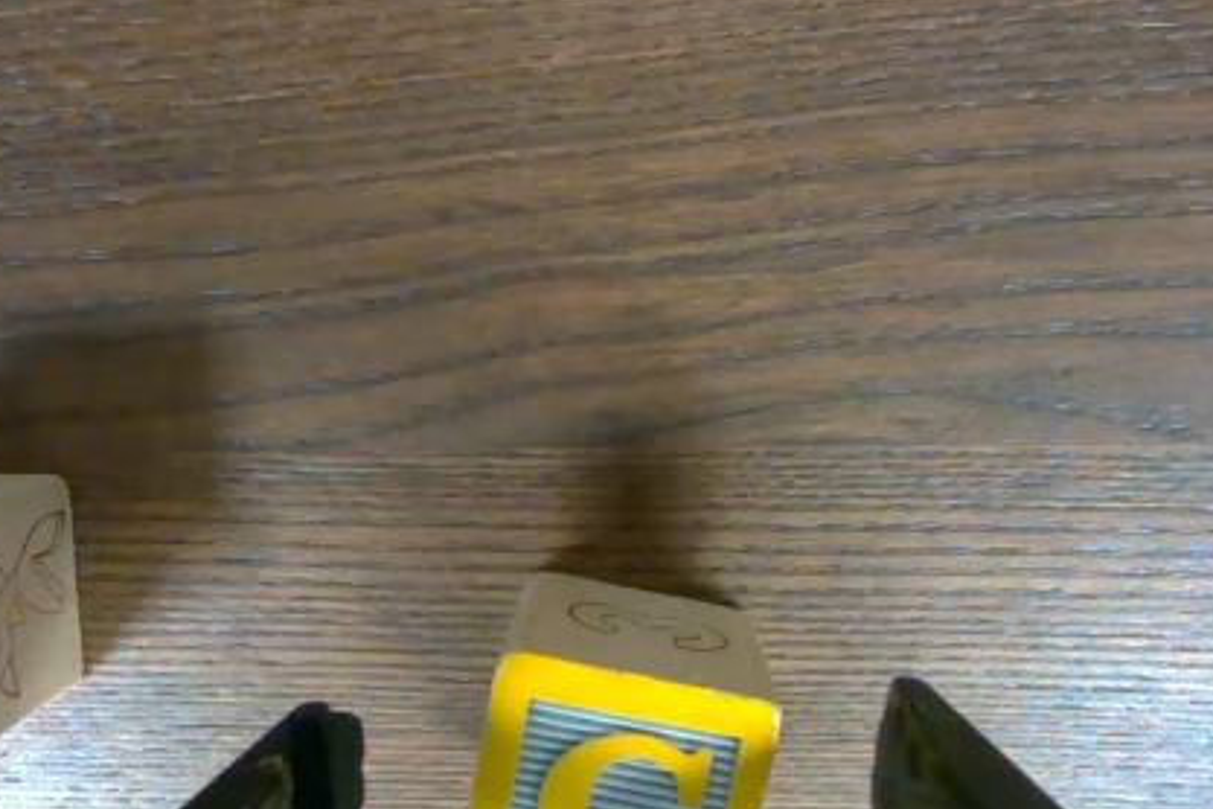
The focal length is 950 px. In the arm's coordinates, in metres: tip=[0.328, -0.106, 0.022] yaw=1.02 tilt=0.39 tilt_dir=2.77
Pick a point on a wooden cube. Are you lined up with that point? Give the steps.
Wooden cube: pixel (632, 711)
Spot straight below the gripper: (576, 750)
Error right in the picture ≈ 0.005 m
Error up in the picture ≈ 0.005 m
Picture right, in the arm's axes = (cos(yaw), sin(yaw)) = (cos(1.02), sin(1.02)) = (0.523, 0.852)
Picture up, in the arm's axes = (-sin(yaw), cos(yaw)) = (-0.852, 0.523)
Move = error right × picture right + error up × picture up = 0.005 × (0.523, 0.852) + 0.005 × (-0.852, 0.523) = (-0.002, 0.007) m
Target = tip + move = (0.328, -0.106) + (-0.002, 0.007) = (0.326, -0.099) m
Length of the move = √((-0.002)² + 0.007²) = 0.007 m
Lined up (within 0.02 m)? 0.007 < 0.02, so yes
